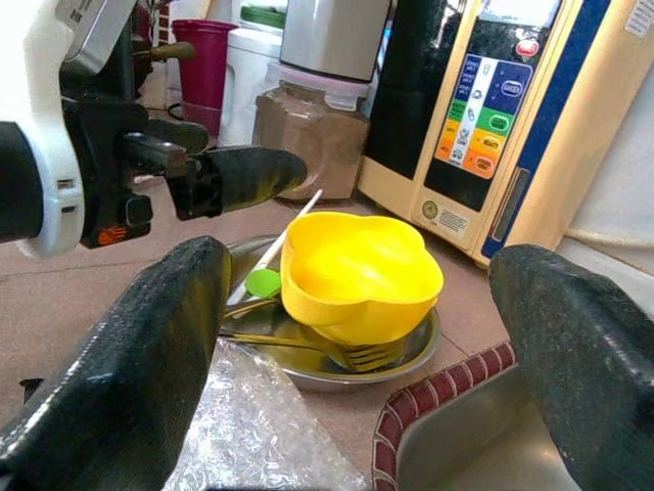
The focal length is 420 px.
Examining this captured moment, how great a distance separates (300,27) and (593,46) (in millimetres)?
274

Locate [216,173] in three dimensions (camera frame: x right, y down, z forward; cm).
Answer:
(-4.9, -2.9, 18.1)

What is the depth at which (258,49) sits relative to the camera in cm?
49.8

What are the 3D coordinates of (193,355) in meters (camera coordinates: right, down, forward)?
(-0.024, 0.021, 0.075)

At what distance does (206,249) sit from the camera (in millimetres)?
93

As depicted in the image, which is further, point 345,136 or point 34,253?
point 345,136

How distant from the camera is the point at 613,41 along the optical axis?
294mm

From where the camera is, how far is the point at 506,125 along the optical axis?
13.89 inches

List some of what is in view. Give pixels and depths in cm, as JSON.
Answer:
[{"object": "shallow metal dish", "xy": [416, 352], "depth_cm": 25.0}, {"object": "fork", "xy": [316, 346], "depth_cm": 24.4}]

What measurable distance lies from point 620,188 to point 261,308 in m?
0.40

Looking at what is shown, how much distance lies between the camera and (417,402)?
0.25 meters

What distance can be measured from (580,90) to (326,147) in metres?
0.24

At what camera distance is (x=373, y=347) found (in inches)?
9.91

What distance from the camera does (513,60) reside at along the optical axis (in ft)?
1.12

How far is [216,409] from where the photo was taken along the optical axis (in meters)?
0.17

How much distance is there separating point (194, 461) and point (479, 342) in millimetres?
236

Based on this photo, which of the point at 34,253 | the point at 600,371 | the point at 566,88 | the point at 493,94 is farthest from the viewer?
the point at 493,94

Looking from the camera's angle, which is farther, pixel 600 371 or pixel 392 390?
pixel 392 390
